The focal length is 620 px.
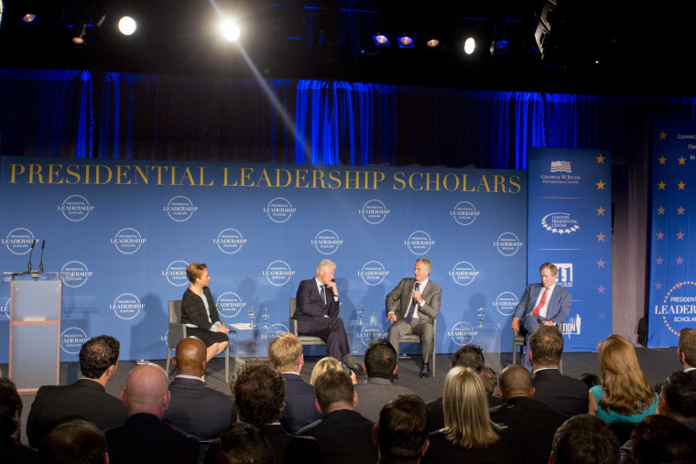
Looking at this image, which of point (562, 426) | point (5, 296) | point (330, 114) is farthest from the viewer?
point (330, 114)

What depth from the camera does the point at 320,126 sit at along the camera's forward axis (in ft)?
25.5

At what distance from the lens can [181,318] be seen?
6.12m

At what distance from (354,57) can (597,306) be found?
14.0ft

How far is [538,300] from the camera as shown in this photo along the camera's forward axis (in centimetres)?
650

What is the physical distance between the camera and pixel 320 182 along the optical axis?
24.0ft

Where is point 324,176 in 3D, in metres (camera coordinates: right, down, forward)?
(-0.28, -0.66, 7.32)

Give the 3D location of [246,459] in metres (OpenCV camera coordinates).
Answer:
(-0.27, 0.61, 1.65)

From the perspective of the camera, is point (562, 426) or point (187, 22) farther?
point (187, 22)

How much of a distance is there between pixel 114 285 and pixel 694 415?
5856 mm

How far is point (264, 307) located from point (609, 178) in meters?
4.59

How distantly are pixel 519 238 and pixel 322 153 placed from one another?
8.74 ft

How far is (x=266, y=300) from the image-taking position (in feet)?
23.4

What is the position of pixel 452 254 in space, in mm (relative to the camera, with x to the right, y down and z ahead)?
(1271, 278, 7512)

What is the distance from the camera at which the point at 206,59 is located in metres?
7.30

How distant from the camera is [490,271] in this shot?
7.55 meters

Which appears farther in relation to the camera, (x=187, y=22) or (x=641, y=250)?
(x=641, y=250)

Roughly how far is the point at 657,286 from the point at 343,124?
4513 mm

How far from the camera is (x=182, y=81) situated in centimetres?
741

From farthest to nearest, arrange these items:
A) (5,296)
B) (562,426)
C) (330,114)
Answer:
(330,114)
(5,296)
(562,426)

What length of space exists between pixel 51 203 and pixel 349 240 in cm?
332

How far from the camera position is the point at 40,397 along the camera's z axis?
286cm

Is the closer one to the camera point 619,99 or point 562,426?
point 562,426
